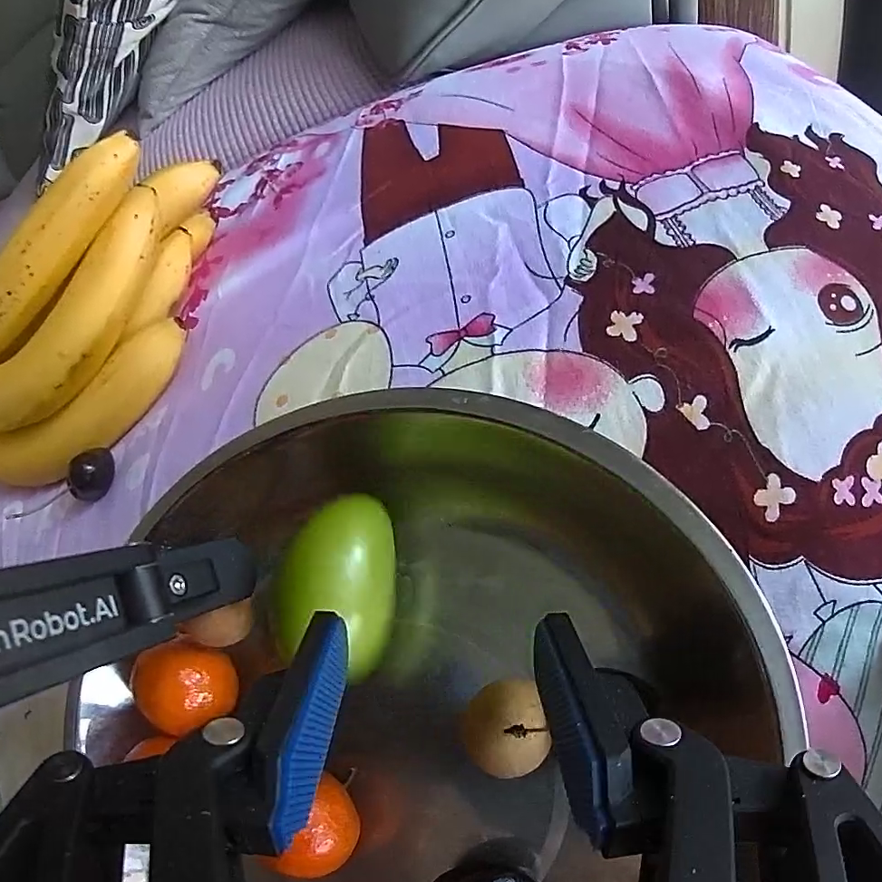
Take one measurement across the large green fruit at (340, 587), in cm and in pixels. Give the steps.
Real size ≈ 3.6 cm
Edges: (274, 586), (394, 589)
Apparent size = √((394 - 274)² + (589 - 586)²) = 120 px
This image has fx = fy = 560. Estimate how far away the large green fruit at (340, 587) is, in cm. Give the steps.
Distance = focal length · real size / apparent size = 560 · 3.6 / 120 = 16.8 cm
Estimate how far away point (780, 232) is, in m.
0.17
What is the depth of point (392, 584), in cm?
16.3
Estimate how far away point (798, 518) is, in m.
0.14
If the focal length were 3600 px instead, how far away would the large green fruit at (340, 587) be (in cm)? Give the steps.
Distance = focal length · real size / apparent size = 3600 · 3.6 / 120 = 108.0 cm
